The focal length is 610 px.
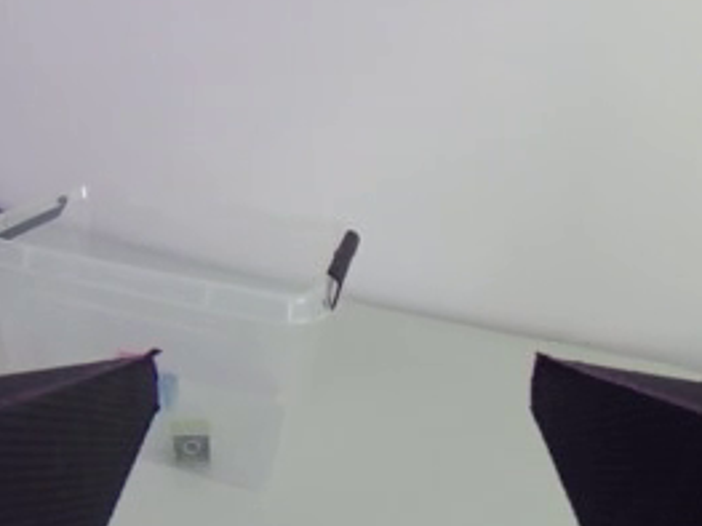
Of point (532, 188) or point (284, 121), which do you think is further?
point (284, 121)

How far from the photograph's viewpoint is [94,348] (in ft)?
1.37

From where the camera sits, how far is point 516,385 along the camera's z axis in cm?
64.3

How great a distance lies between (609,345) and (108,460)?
0.77 metres

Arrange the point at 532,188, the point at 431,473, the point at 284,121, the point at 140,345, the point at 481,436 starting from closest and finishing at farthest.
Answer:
1. the point at 140,345
2. the point at 431,473
3. the point at 481,436
4. the point at 532,188
5. the point at 284,121

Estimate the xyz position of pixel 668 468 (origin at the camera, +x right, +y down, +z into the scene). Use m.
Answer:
(0.038, 0.026, 0.064)

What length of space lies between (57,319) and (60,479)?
385mm

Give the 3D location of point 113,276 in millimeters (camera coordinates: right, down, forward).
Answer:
(-157, 11, 382)

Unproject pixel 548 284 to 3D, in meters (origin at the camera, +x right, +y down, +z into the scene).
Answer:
(0.252, 0.030, 0.750)

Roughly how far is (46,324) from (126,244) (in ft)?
0.53

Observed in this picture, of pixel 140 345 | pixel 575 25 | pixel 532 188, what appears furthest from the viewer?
pixel 532 188

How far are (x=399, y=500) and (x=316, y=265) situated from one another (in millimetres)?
218

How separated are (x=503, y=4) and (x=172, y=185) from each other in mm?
525

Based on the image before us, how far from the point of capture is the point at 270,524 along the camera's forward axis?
0.42 m

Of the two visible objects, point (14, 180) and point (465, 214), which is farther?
point (14, 180)

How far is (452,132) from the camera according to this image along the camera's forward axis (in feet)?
2.38

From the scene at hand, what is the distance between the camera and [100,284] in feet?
1.26

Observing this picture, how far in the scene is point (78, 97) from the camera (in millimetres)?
863

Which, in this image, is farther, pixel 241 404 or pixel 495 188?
pixel 495 188

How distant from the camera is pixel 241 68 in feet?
2.54

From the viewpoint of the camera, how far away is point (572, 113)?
676 mm

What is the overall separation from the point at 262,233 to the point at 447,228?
11.73 inches

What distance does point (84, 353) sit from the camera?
16.59 inches
